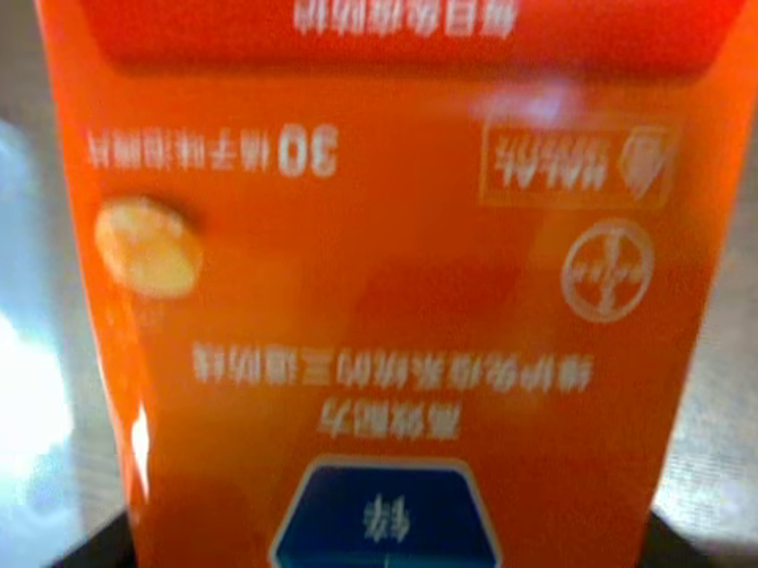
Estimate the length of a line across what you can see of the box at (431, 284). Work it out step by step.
Actual span: about 6.1 cm
Endpoints: (86, 284), (709, 284)
Apparent span = 709 - 86 = 623 px
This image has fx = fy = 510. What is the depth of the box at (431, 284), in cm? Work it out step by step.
Distance from the camera = focal length * actual span / apparent span = 510 * 6.1 / 623 = 5.0 cm
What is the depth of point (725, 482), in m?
0.200
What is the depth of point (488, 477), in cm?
5.3
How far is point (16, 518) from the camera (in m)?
0.294
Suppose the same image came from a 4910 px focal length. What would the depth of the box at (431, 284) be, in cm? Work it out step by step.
Distance from the camera = focal length * actual span / apparent span = 4910 * 6.1 / 623 = 48.1 cm
